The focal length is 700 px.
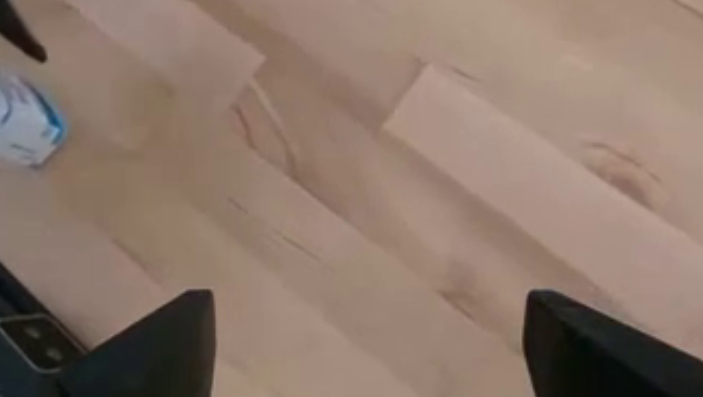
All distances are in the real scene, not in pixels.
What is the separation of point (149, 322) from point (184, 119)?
0.326 m

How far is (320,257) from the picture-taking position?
37.0 centimetres

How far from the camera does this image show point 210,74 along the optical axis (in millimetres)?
402

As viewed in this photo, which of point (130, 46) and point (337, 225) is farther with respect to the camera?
point (130, 46)

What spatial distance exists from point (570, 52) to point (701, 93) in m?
0.063

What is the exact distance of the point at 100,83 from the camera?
16.54 inches

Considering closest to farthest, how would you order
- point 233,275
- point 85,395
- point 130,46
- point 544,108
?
1. point 85,395
2. point 544,108
3. point 233,275
4. point 130,46

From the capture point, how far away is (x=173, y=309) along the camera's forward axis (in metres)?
0.096

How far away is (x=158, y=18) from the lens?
41.7cm

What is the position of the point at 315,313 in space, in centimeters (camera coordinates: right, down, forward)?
(-1.9, 6.0, 36.5)

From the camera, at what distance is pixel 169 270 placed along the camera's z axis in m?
0.389

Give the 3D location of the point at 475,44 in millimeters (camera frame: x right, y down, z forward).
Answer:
(64, -80, 369)

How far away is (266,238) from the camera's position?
1.242 feet

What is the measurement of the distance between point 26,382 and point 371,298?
17.8cm

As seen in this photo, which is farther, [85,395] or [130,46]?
[130,46]

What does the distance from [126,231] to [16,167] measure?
92mm

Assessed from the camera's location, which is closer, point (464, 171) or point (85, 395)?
point (85, 395)

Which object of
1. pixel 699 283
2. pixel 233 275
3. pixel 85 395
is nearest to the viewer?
pixel 85 395

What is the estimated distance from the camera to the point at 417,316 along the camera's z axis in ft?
1.158

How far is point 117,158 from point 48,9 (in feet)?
0.380

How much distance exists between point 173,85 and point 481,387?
239mm

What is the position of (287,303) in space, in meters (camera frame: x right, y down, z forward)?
(-0.034, 0.055, 0.370)

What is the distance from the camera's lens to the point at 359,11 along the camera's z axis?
0.387 m
